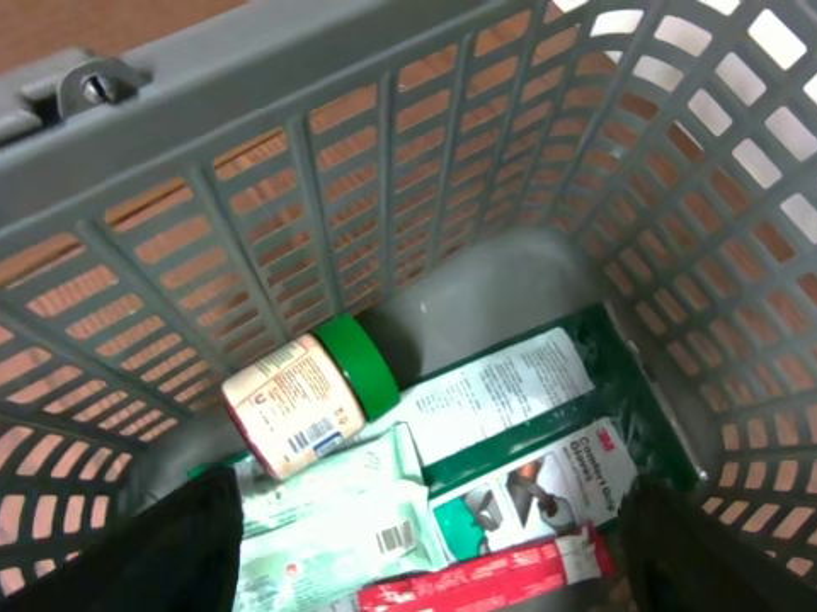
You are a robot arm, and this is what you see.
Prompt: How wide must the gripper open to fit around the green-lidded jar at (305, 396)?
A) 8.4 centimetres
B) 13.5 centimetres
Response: A) 8.4 centimetres

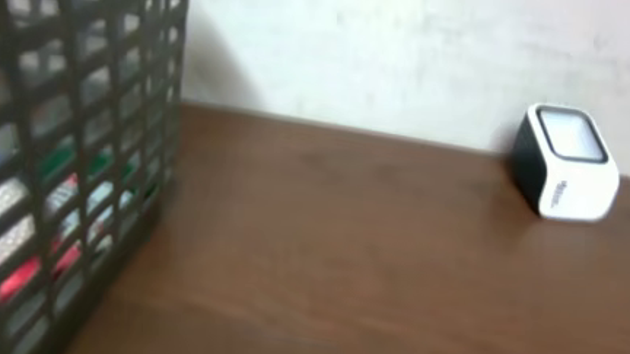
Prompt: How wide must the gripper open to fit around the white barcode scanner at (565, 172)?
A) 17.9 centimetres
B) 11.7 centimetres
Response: B) 11.7 centimetres

